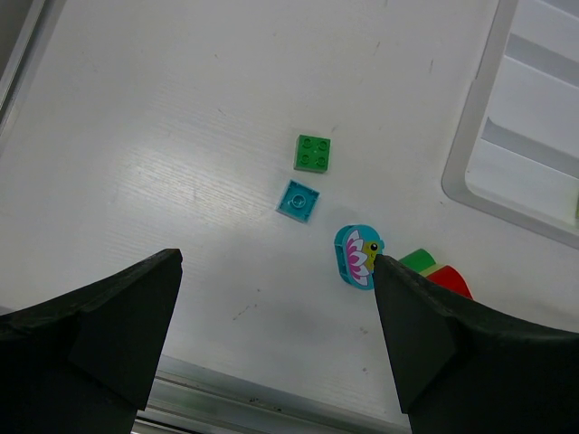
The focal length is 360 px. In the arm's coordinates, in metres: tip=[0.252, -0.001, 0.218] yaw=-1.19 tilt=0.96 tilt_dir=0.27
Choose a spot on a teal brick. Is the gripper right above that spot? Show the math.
Teal brick: at (298, 200)
Where the gripper would land: (251, 250)
Error right in the picture ~ 0.043 m
Error up in the picture ~ 0.049 m
Picture right, in the arm's axes = (cos(yaw), sin(yaw)) = (cos(-1.19), sin(-1.19)) = (0.372, -0.928)
Picture up, in the arm's axes = (-sin(yaw), cos(yaw)) = (0.928, 0.372)
Move = error right * picture right + error up * picture up = 0.043 * (0.372, -0.928) + 0.049 * (0.928, 0.372) = (0.061, -0.022) m
Goal = tip + move = (0.252, -0.001) + (0.061, -0.022) = (0.313, -0.023) m
Distance to move = sqrt(0.061**2 + (-0.022)**2) = 0.065 m
Lined up (within 0.02 m)? 0.065 >= 0.02, so no
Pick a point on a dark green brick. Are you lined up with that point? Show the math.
Dark green brick: at (312, 152)
Where the gripper would land: (251, 250)
Error right in the picture ~ 0.057 m
Error up in the picture ~ 0.097 m
Picture right, in the arm's axes = (cos(yaw), sin(yaw)) = (cos(-1.19), sin(-1.19)) = (0.372, -0.928)
Picture up, in the arm's axes = (-sin(yaw), cos(yaw)) = (0.928, 0.372)
Move = error right * picture right + error up * picture up = 0.057 * (0.372, -0.928) + 0.097 * (0.928, 0.372) = (0.111, -0.017) m
Goal = tip + move = (0.252, -0.001) + (0.111, -0.017) = (0.363, -0.018) m
Distance to move = sqrt(0.111**2 + (-0.017)**2) = 0.112 m
Lined up (within 0.02 m)? 0.112 >= 0.02, so no
